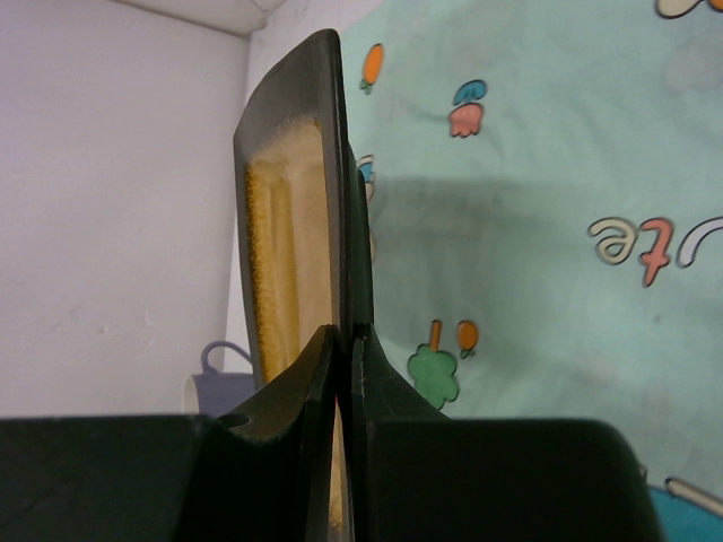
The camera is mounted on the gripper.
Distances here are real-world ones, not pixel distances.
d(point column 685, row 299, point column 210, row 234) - 665 mm
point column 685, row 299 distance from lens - 176 mm
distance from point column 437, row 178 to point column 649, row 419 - 186 mm
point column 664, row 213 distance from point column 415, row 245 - 163 mm
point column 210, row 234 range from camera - 720 mm
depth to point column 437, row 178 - 303 mm
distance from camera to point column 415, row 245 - 320 mm
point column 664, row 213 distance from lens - 183 mm
